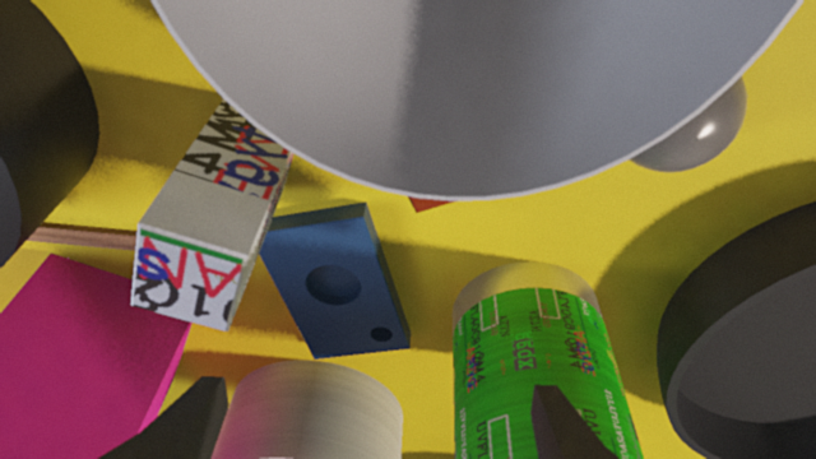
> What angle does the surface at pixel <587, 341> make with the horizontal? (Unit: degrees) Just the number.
90
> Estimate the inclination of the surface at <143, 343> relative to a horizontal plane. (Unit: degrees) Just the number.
90
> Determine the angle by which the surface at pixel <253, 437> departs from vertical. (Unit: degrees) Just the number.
0
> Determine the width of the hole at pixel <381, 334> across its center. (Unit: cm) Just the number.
1.0
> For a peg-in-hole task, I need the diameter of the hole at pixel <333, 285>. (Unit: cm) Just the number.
2.3
